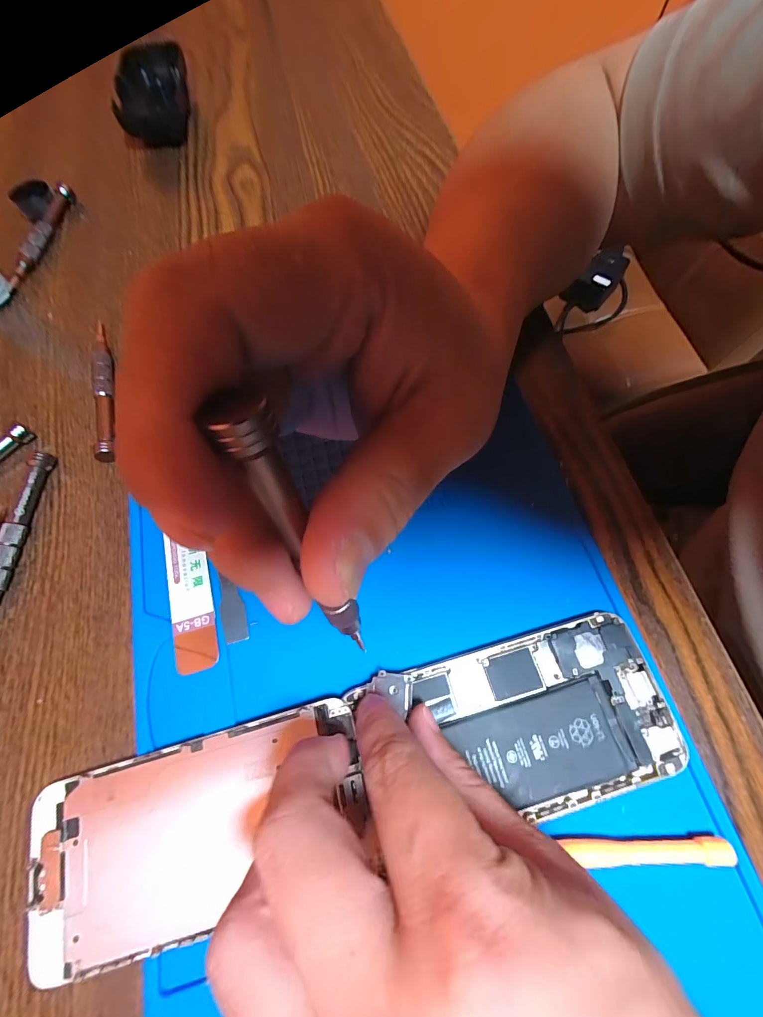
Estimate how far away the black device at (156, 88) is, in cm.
33.1
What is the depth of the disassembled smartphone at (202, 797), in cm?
15.7
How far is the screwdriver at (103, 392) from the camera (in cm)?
23.1
